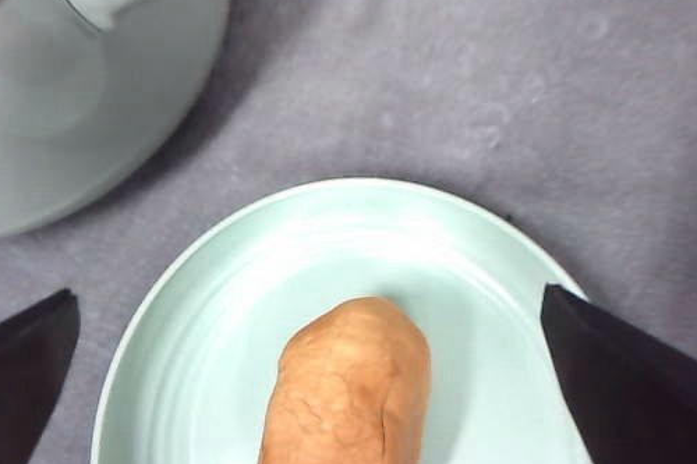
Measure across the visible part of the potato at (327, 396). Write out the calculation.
Real span ≈ 5.3 cm
Endpoints: (275, 388), (424, 412)
Apparent span = √((424 - 275)² + (412 - 388)²) = 151 px
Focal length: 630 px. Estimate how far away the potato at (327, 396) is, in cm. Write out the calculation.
Depth = focal length · real span / apparent span = 630 · 5.3 / 151 = 22.1 cm
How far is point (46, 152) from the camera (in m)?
0.252
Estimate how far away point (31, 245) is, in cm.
32.0
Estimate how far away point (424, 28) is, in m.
0.319
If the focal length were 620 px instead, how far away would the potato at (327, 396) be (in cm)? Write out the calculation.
Depth = focal length · real span / apparent span = 620 · 5.3 / 151 = 21.8 cm
